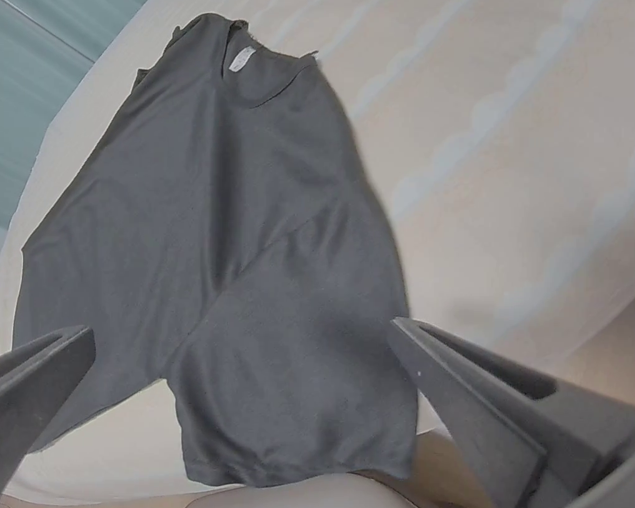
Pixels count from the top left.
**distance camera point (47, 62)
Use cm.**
roughly 105.8 cm

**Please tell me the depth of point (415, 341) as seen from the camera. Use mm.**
roughly 94 mm

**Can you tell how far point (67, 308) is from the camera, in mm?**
roughly 323 mm

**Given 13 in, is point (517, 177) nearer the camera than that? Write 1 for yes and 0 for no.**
1

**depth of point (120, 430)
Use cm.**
roughly 22.4 cm

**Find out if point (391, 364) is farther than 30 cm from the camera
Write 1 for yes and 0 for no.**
0

